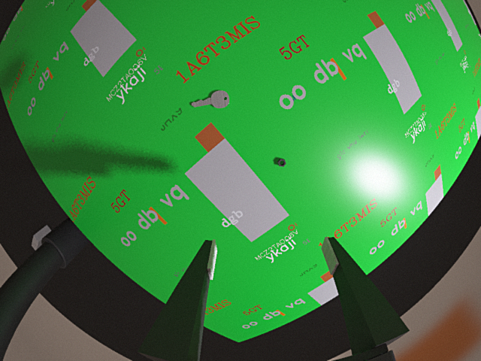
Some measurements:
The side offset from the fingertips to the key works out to 6.1 cm to the left.
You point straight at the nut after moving 2.7 cm to the right and 2.4 cm up.
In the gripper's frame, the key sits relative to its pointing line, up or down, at 10.4 cm up.
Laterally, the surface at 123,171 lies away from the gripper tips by 19.9 cm to the left.
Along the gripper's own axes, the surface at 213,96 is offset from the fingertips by 6.3 cm to the left, 10.9 cm up and 12.7 cm forward.
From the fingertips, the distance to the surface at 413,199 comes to 35.1 cm.
